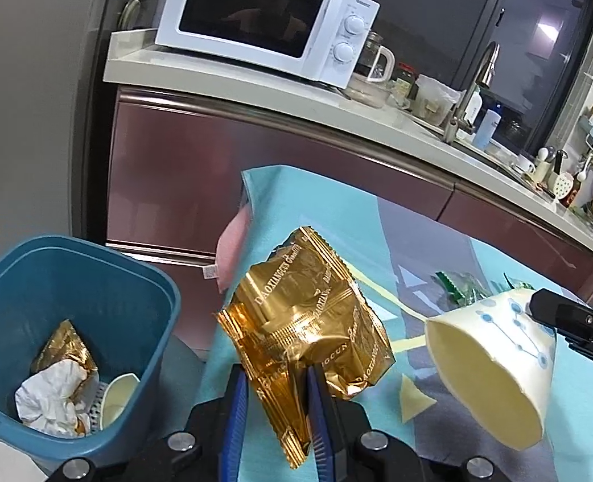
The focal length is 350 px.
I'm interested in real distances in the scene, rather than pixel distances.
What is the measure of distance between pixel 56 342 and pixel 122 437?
196mm

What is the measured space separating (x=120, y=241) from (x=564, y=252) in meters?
1.402

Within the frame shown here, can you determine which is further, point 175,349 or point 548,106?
point 548,106

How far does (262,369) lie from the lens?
0.380ft

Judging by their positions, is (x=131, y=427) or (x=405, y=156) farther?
(x=405, y=156)

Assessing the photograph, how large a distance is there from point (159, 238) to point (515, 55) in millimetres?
1759

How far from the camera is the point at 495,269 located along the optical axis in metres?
0.470

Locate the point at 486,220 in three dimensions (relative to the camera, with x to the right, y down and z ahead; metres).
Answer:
(0.499, -0.067, 0.834)

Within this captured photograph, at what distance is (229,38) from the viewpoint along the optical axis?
2.156ft

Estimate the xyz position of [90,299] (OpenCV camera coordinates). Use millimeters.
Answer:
(-211, 55, 315)

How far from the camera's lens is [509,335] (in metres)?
0.150

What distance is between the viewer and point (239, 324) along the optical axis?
4.86 inches

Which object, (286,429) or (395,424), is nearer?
(286,429)

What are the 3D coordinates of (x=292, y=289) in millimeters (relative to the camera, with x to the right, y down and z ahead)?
(-1, 19, 134)

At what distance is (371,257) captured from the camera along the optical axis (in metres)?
0.355

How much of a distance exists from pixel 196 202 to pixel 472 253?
483 mm

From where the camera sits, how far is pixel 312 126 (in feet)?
2.003

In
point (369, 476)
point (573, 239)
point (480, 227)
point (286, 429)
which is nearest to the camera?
point (369, 476)

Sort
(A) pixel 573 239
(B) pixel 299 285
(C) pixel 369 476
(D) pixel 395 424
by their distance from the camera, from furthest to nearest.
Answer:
(A) pixel 573 239, (D) pixel 395 424, (B) pixel 299 285, (C) pixel 369 476

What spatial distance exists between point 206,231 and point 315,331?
1.941ft

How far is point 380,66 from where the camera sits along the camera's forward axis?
102.6cm

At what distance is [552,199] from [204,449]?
2.046 m

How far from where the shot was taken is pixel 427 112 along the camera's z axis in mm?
1146
